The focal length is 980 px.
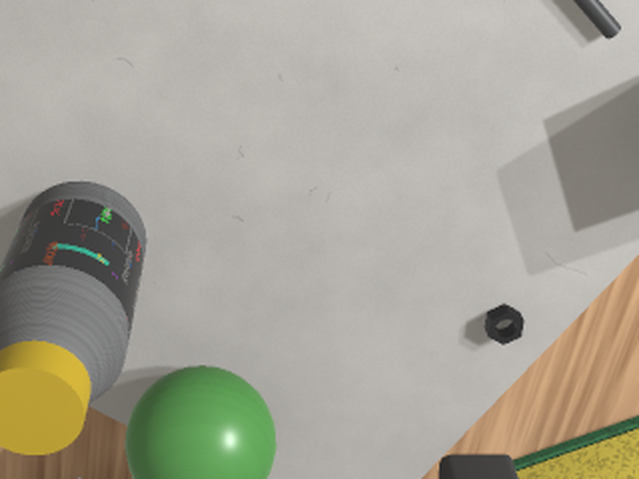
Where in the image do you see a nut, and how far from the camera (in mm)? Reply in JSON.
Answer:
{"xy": [504, 332], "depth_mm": 383}

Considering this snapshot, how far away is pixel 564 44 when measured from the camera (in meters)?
0.334

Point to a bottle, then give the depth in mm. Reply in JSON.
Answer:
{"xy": [58, 316], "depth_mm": 276}

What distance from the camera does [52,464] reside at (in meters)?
0.404

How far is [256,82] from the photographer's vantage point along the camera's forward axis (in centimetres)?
33.2

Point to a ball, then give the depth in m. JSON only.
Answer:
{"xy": [200, 442], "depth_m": 0.339}

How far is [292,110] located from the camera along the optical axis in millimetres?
338

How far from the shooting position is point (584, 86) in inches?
13.45

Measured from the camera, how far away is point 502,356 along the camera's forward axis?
15.44 inches

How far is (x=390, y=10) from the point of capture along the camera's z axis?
12.77 inches
